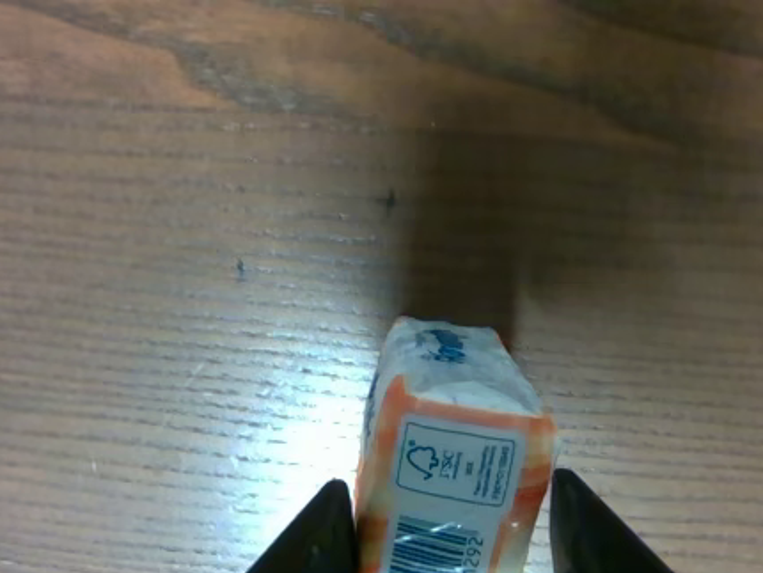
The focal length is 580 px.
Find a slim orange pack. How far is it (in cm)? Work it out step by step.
Position in the image: (456, 442)
Opposite edges: (359, 474), (542, 499)
Size in the image = √((542 − 359)² + (499 − 474)²) = 185 px
True size ≈ 2.8 cm
Depth = focal length × true size ÷ size in the image = 580 × 2.8 ÷ 185 = 8.8 cm
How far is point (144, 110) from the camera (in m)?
0.126
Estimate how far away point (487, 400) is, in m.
0.085
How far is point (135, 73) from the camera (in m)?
0.125
